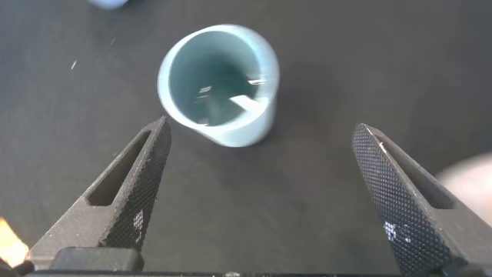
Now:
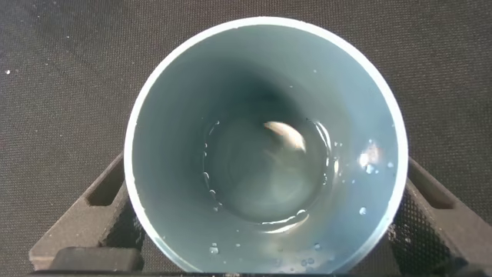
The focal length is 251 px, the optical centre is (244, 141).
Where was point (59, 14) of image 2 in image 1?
[106, 28]
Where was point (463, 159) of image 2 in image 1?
[358, 111]
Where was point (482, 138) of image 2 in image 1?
[370, 98]
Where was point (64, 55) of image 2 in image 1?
[110, 54]
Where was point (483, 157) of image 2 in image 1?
[370, 109]
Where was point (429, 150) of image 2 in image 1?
[338, 106]
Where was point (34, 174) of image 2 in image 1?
[91, 129]
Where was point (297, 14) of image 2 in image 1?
[257, 25]
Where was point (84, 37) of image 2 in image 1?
[123, 42]
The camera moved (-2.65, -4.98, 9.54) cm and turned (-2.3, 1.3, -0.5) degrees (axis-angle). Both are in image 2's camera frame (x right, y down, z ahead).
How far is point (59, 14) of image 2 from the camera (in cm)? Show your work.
Same point in image 1: (106, 28)
Lens distortion: small
Corrected for the turn = (106, 28) rotated by (2.3, -1.3, 0.5) degrees = (97, 13)
Parallax in x = 97 - 59 = 38 px
Pixels from centre = 97 - 244 = -147 px
Depth = (focal length * move right - pixels from centre * move ahead) / parallax = (251 * (-2.65) - (-147) * 9.54) / 38 = (-665.15 - (-1402.38)) / 38 = 737.23 / 38 = 19.4 cm
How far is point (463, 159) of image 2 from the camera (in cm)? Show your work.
Same point in image 1: (358, 111)
Lens distortion: small
Corrected for the turn = (358, 111) rotated by (2.3, -1.3, 0.5) degrees = (352, 102)
Parallax in x = 352 - 463 = -111 px
Pixels from centre = 352 - 244 = 108 px
Depth = (focal length * move right - pixels from centre * move ahead) / parallax = (251 * (-2.65) - 108 * 9.54) / (-111) = (-665.15 - 1030.32) / (-111) = -1695.47 / (-111) = 15.3 cm
